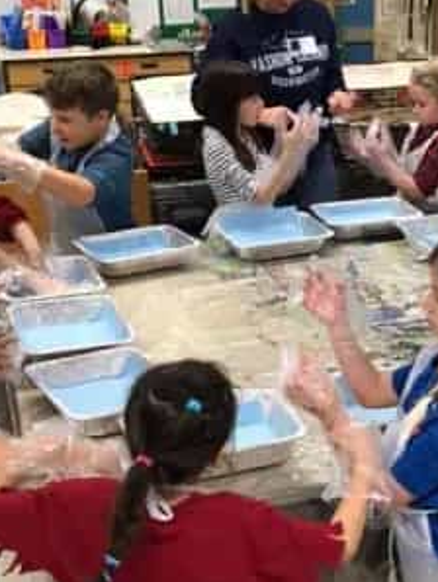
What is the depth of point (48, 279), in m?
1.942
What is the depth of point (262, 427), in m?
1.425
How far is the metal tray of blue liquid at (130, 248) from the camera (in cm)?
211.8
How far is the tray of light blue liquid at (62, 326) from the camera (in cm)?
179.7
